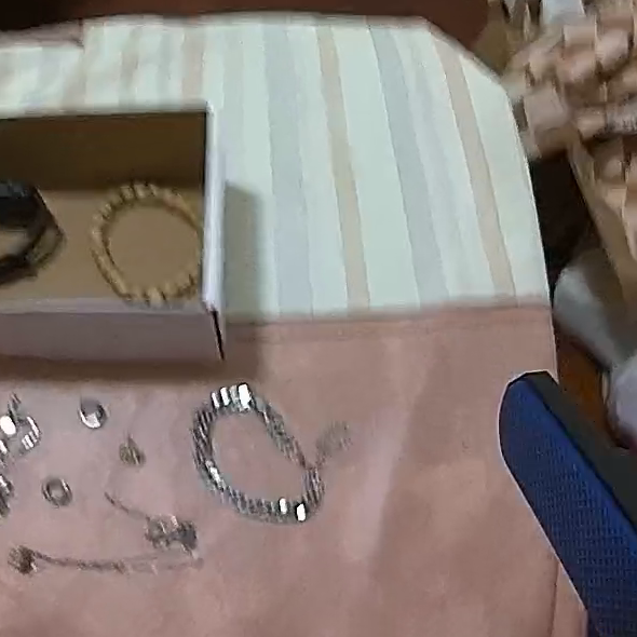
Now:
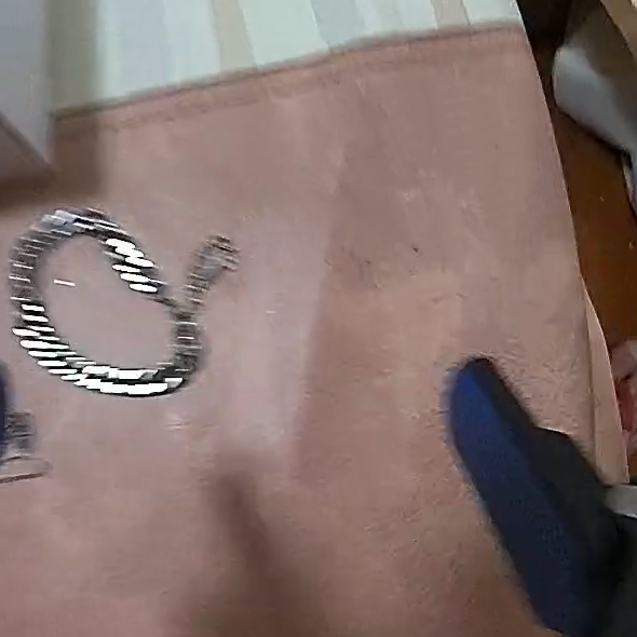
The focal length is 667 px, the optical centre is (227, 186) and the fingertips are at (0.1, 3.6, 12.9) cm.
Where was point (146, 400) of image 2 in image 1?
[281, 525]
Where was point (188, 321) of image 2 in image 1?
[314, 476]
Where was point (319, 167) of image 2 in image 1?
[407, 387]
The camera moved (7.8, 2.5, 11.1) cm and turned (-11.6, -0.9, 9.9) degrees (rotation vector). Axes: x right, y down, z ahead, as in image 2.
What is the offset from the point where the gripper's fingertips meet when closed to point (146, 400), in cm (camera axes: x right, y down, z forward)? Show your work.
Same point in image 1: (281, 525)
Lens distortion: too large to triangulate
Depth by eye: about 20.3 cm
Right of the camera: about -2.6 cm
Down from the camera: about 6.8 cm
From the fingertips = (right, down, depth) - fingertips = (-2.6, 6.8, 20.3) - (0.1, 3.6, 12.9) = (-2.7, 3.2, 7.4) cm
Between the fingers? no
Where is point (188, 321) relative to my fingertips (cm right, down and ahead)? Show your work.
Same point in image 1: (314, 476)
Lens distortion: too large to triangulate
Depth by eye: about 21.1 cm
Right of the camera = (x - centre x) * depth / focal length = (188 - 227) * 21.1 / 667 = -1.2 cm
Down from the camera = (y - centre y) * depth / focal length = (321 - 186) * 21.1 / 667 = 4.3 cm
From the fingertips = (right, down, depth) - fingertips = (-1.2, 4.3, 21.1) - (0.1, 3.6, 12.9) = (-1.3, 0.7, 8.2) cm
Between the fingers? no
